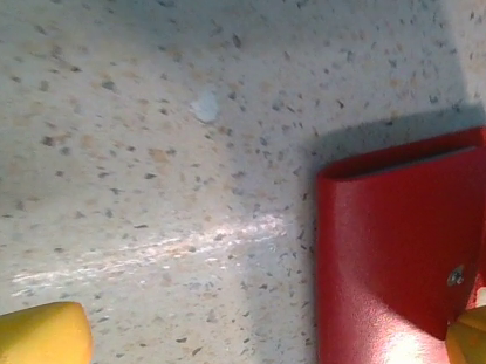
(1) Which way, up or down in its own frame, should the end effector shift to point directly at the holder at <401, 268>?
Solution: down
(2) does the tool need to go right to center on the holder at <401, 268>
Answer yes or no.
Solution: yes
